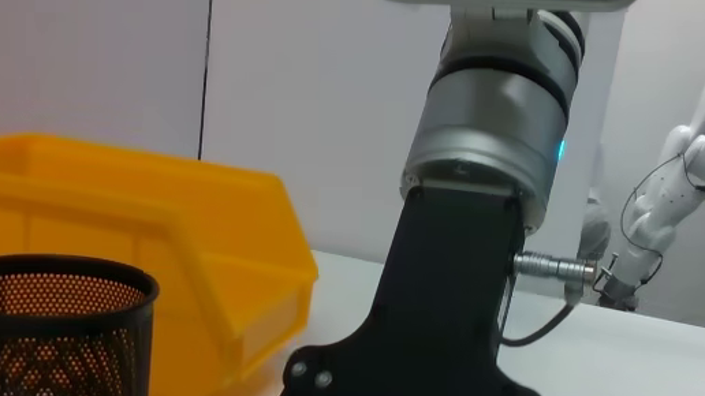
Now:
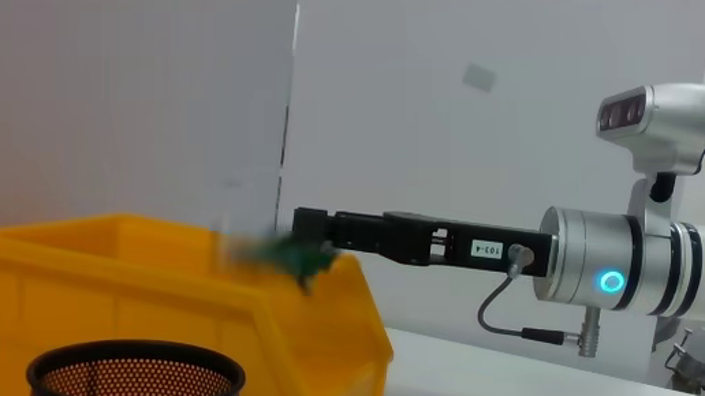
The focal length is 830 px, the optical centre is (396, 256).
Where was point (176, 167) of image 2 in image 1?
[91, 84]
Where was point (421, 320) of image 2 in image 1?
[351, 242]
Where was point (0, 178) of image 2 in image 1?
out of view
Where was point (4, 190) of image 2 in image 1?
out of view
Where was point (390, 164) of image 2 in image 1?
[316, 84]
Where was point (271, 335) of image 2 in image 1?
[189, 250]
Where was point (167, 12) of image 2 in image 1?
out of view
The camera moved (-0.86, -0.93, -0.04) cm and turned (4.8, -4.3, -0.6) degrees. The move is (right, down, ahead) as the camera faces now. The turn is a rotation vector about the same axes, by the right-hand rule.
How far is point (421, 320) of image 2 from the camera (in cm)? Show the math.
In image 1: (351, 242)
Lens distortion: small
Without the rotation = (351, 242) rotated by (-4.8, 4.3, 0.6) degrees = (413, 311)
Disparity in y = 311 - 320 = -9 px, too small to triangulate
Depth ≈ 86.0 cm
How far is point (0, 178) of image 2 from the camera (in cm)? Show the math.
In image 1: out of view, so can't triangulate
Depth ≈ 53.0 cm
